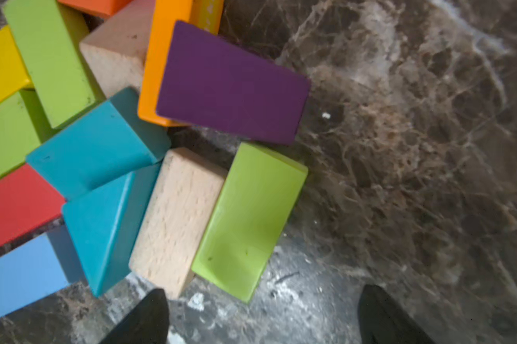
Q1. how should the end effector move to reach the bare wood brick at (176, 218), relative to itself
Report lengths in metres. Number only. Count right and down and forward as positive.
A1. [-0.042, -0.009, +0.031]

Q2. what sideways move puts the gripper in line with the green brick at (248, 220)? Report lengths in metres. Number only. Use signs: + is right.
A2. -0.008

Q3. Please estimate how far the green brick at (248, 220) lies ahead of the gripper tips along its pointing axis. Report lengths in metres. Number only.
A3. 0.025

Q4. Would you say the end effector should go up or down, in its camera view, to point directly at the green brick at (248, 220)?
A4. up

